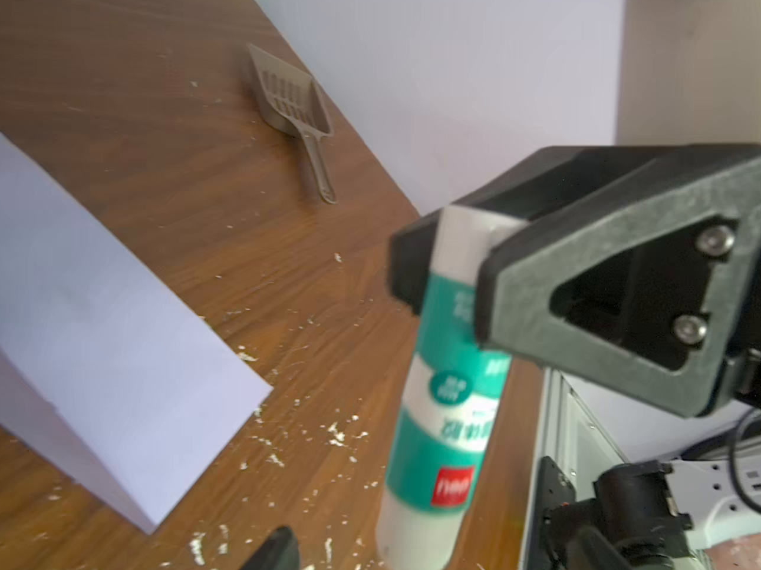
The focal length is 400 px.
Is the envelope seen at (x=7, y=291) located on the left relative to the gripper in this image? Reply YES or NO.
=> YES
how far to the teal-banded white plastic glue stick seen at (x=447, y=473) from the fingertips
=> 0.015 meters
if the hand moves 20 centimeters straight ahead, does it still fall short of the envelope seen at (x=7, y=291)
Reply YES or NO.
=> NO
